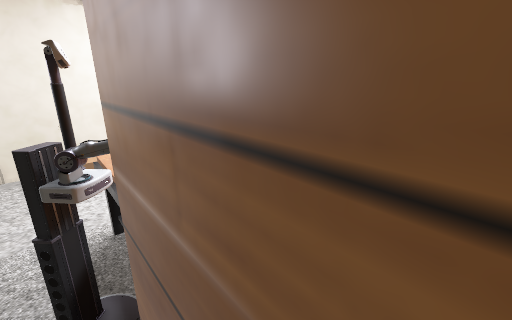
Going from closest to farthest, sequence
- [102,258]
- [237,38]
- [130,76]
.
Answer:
[237,38] → [130,76] → [102,258]

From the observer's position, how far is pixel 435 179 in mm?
61

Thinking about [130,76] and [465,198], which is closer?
[465,198]

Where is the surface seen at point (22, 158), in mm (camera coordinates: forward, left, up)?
(1123, 1031, 7)

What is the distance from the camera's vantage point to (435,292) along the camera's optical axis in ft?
0.215

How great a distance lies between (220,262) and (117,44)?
226 mm

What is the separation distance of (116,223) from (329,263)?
10.566 ft

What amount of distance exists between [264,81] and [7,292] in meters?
3.047

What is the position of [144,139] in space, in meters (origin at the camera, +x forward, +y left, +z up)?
(0.239, 0.105, 0.019)

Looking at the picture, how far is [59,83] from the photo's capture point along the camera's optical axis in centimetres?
124.3

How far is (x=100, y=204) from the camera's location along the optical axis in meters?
3.571

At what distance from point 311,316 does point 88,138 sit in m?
5.892

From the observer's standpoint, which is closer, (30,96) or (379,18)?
(379,18)

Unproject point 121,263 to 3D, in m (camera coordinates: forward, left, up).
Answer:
(2.402, 1.269, -0.977)

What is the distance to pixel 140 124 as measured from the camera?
23.9cm

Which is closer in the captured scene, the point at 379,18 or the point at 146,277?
the point at 379,18

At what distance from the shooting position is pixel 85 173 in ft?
4.358

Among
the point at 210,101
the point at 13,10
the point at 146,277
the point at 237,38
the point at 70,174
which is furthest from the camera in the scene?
the point at 13,10

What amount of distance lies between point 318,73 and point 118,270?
2767mm

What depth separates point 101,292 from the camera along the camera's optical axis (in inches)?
81.53

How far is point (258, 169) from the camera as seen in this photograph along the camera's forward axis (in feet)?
0.371

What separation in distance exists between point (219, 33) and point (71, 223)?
1.621 meters

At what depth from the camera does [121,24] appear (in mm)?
225
